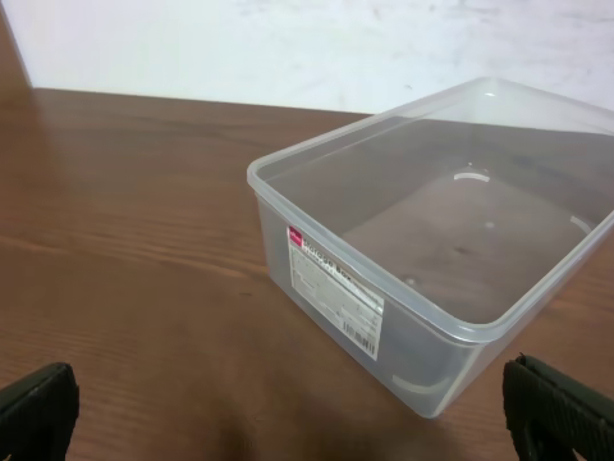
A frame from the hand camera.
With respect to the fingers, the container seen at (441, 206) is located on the right.
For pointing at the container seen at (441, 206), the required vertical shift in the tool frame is down.
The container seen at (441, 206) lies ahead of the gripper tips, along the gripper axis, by 31.9 cm.
